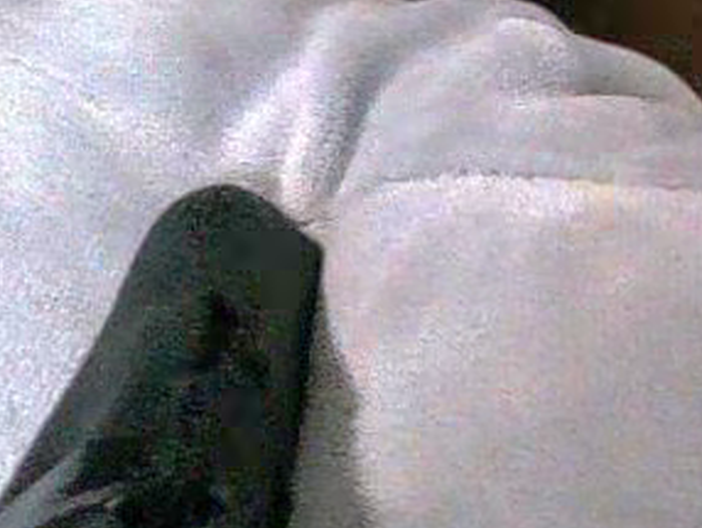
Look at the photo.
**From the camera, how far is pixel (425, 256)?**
0.083 metres

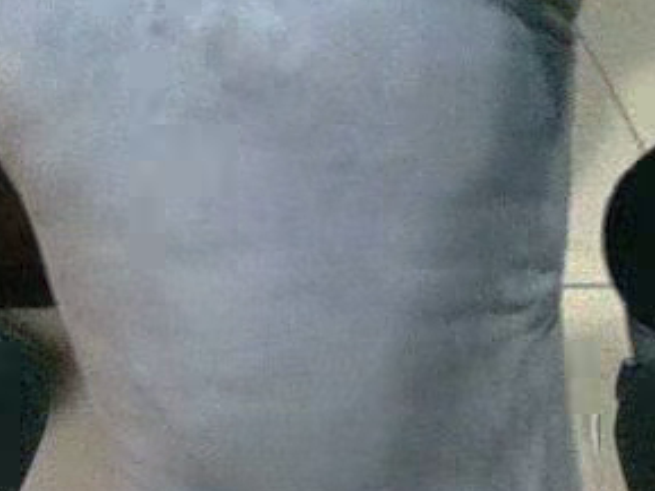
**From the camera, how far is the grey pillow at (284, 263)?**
0.347 metres

